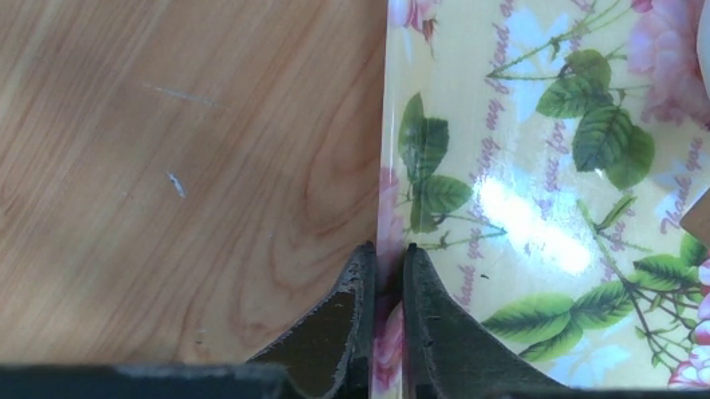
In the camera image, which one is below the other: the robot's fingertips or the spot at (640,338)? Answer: the spot at (640,338)
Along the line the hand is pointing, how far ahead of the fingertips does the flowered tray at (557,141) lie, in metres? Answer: approx. 0.019 m
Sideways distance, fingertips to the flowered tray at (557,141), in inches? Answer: right 1.6 in
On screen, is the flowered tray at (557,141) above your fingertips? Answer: yes
